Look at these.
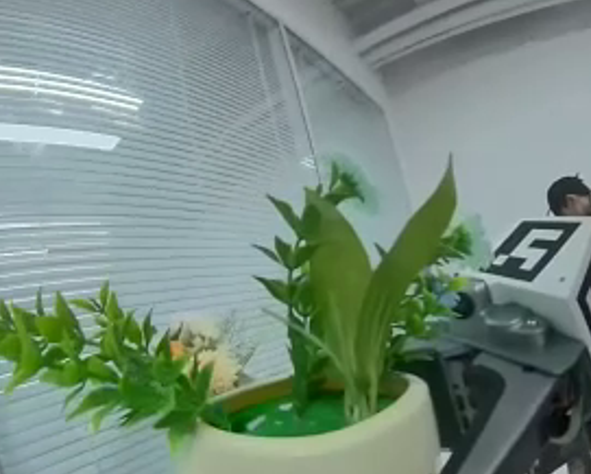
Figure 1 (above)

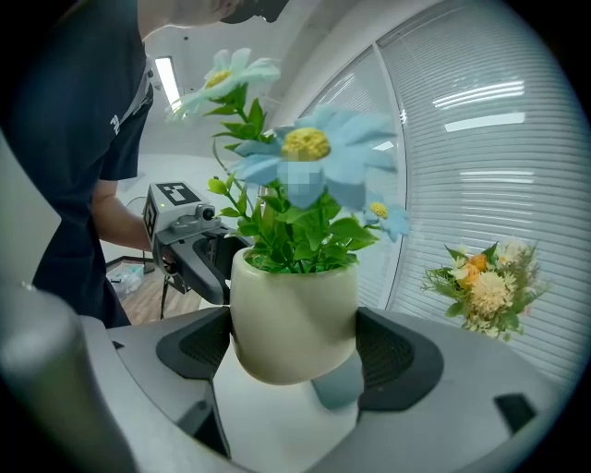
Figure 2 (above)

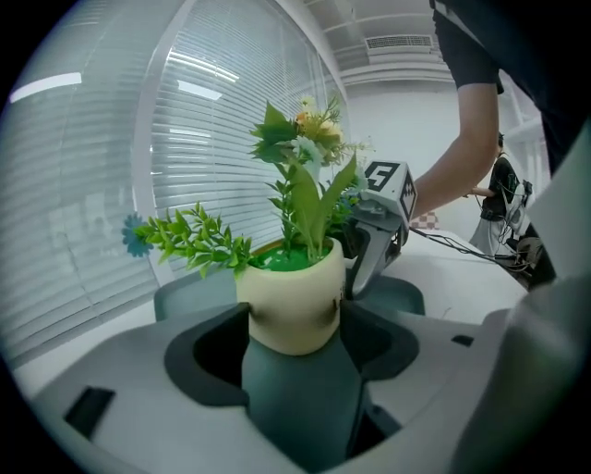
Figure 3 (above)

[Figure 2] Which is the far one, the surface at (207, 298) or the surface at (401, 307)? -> surface at (401, 307)
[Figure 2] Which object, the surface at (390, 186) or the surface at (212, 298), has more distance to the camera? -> surface at (390, 186)
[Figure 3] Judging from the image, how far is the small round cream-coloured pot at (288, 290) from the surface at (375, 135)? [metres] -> 2.43
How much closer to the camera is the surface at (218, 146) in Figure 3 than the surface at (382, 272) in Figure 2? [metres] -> 0.20
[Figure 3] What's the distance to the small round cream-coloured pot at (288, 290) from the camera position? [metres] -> 0.08
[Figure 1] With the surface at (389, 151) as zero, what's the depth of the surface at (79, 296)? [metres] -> -1.67
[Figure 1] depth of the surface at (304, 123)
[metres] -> 1.33
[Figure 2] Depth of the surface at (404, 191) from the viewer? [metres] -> 0.42
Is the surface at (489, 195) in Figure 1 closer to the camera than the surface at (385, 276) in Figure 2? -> No
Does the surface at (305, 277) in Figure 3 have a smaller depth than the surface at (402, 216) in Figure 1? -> Yes
